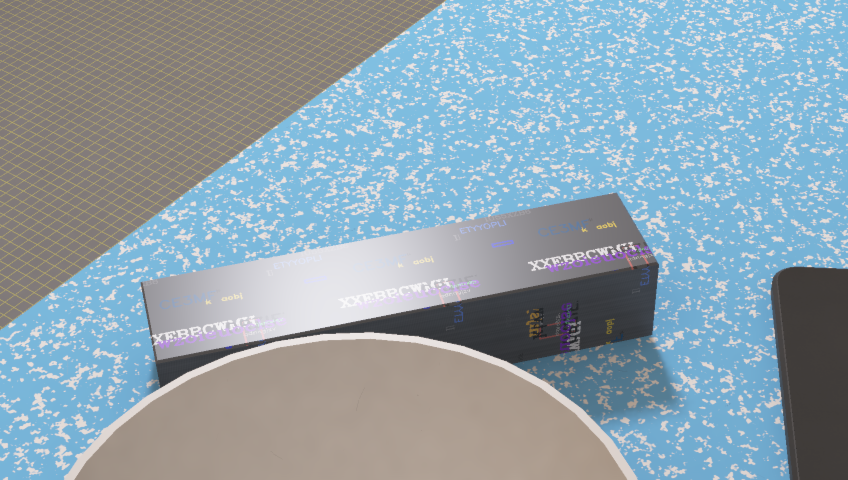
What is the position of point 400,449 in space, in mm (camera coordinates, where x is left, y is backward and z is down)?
(8, -525, 70)

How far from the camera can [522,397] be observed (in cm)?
50.5

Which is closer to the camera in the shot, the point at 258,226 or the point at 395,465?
the point at 395,465

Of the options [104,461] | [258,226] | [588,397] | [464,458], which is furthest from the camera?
[258,226]

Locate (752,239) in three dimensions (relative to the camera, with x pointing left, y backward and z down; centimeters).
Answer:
(-13.4, -63.4, 0.0)

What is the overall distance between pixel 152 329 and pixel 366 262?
82mm

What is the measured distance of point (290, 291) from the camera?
0.562 meters

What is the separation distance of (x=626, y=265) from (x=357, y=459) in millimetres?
123

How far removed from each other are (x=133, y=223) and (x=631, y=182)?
1072mm

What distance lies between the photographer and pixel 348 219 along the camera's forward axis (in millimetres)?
651

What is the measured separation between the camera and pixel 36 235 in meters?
1.650

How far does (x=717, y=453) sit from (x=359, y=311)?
0.444 ft

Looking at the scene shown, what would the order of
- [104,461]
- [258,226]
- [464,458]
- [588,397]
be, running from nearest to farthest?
[104,461]
[464,458]
[588,397]
[258,226]

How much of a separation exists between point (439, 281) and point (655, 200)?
0.438 ft

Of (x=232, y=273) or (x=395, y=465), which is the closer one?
(x=395, y=465)

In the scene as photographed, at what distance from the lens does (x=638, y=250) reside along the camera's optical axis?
0.574 metres

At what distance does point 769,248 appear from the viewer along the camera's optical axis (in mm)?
630

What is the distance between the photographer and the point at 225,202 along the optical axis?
0.662 m

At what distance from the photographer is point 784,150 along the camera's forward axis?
2.231ft

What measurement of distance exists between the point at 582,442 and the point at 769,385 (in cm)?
11.3

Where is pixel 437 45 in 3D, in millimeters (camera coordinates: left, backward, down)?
(-7, -751, -94)

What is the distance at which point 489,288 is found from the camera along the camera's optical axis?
1.838 feet

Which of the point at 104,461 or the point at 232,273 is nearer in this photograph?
the point at 104,461
